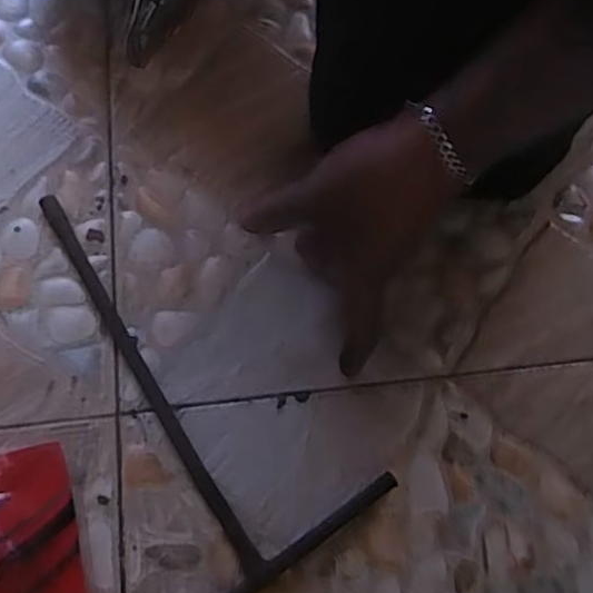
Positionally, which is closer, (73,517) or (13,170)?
(73,517)

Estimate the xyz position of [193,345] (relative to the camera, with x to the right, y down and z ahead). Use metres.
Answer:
(-0.064, 0.030, 0.444)

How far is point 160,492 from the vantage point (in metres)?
0.413

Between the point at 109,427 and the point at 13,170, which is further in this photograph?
the point at 13,170

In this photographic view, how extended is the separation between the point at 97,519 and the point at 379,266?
213mm

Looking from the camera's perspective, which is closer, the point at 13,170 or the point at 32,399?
the point at 32,399

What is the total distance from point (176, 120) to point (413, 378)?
0.809 ft

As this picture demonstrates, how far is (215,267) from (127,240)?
0.062 m

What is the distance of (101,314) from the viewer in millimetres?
449

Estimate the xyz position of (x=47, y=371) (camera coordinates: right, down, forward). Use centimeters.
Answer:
(-15.2, 4.5, 43.7)

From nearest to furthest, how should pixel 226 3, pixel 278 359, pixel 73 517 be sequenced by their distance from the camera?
pixel 73 517, pixel 278 359, pixel 226 3

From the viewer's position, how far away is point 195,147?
0.501 meters

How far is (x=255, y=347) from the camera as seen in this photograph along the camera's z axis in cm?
44.5

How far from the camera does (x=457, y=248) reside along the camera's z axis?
18.59 inches

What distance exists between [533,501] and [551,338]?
100mm

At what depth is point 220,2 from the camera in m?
0.525

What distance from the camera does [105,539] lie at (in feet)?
1.327

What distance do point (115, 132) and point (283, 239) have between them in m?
0.144

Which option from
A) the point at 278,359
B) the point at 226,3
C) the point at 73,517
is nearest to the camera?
the point at 73,517

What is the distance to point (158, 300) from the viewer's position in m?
0.454

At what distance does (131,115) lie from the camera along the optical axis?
501 mm

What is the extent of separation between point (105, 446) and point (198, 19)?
0.311 m

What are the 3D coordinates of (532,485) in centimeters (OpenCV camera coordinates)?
(13.7, 10.9, 41.6)
